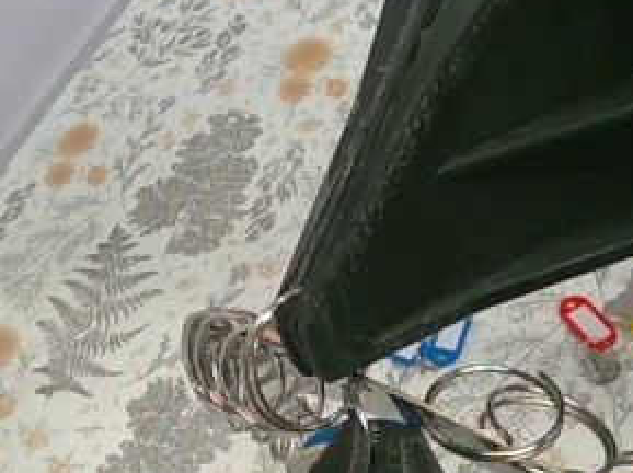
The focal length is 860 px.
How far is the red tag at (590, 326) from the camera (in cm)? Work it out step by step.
True span ≈ 4.5 cm
Endpoints: (564, 300), (611, 347)
Span in the image = √((611 − 564)² + (347 − 300)²) = 66 px
Distance = focal length × true span ÷ span in the image = 860 × 4.5 ÷ 66 = 58.6 cm
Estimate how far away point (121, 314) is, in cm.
65.5
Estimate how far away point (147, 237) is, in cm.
68.9
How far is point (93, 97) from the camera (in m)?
0.79
